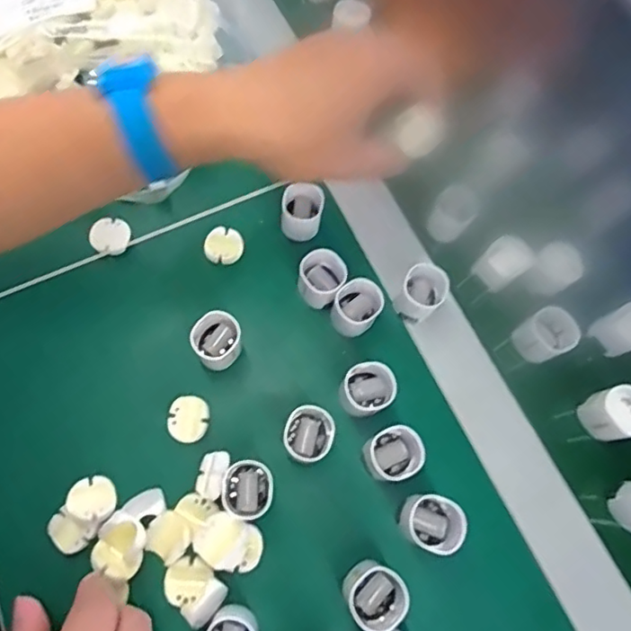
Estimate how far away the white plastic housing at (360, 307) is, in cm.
38.3
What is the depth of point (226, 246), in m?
0.407
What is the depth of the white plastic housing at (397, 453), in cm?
34.5
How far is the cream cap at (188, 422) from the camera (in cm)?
36.5
